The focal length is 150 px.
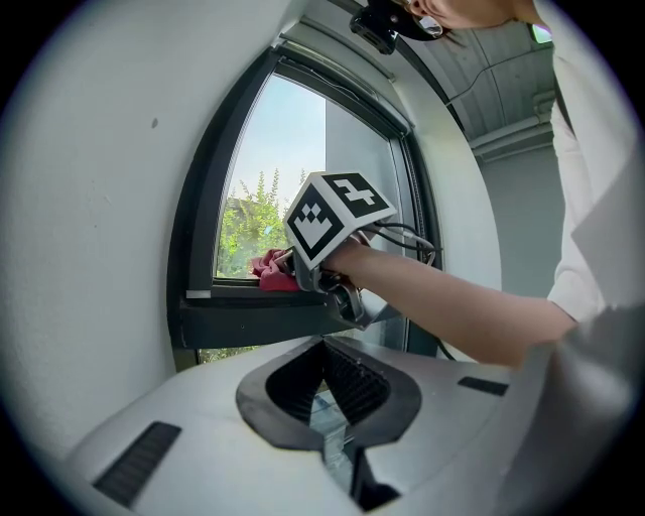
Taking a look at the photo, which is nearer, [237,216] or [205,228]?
[205,228]

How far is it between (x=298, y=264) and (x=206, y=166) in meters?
0.202

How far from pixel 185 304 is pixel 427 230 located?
29.66 inches

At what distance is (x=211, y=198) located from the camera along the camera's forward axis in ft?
0.583

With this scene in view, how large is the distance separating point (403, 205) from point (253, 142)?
24.11 inches

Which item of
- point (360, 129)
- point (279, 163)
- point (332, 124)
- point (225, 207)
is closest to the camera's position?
point (225, 207)

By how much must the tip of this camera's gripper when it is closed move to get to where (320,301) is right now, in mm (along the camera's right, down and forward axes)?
(-5, 23, 157)

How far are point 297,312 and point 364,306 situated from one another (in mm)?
115

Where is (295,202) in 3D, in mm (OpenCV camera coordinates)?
(-22, -55, 138)

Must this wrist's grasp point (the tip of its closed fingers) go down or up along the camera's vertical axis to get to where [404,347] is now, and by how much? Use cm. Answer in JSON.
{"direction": "down", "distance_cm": 33.9}

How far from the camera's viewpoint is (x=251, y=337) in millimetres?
202

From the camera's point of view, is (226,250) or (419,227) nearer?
(226,250)

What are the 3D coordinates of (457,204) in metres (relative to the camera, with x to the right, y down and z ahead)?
(0.548, -0.221, 0.463)

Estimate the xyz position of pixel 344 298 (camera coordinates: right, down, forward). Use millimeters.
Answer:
(30, 47, 176)

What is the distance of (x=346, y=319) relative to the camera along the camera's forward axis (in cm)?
17.1

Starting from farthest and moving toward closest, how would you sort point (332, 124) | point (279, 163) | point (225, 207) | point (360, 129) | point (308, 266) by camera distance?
point (360, 129) → point (332, 124) → point (279, 163) → point (225, 207) → point (308, 266)

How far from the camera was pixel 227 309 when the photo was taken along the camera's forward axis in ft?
0.617

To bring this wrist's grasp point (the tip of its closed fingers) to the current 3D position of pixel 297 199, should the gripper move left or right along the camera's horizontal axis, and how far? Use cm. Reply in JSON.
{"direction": "left", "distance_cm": 2.8}

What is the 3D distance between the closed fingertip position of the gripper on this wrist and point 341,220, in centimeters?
8.3

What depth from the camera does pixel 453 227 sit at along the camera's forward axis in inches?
18.98

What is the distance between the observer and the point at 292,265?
203 mm

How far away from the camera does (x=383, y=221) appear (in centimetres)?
12.5

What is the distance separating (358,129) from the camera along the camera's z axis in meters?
0.569

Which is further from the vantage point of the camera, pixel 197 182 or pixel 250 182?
pixel 250 182

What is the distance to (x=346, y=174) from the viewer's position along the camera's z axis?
0.132 metres

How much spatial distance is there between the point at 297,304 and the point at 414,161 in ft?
2.609

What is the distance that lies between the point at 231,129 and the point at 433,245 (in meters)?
0.717
